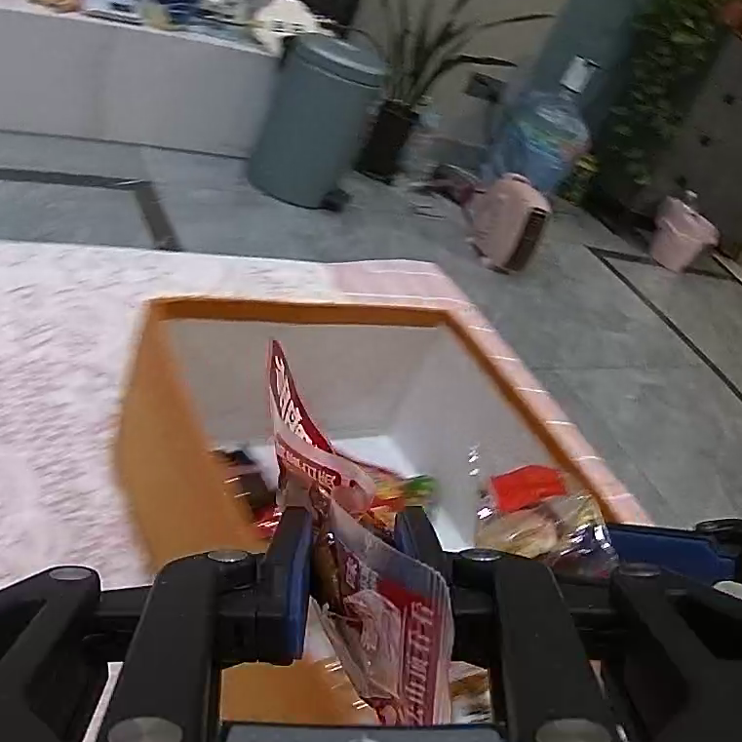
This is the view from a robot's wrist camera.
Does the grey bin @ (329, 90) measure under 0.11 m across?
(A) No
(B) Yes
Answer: (A) No
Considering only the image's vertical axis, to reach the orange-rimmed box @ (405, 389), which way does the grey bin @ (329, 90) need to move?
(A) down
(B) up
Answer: (A) down
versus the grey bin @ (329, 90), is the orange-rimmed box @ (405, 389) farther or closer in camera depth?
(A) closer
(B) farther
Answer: (A) closer
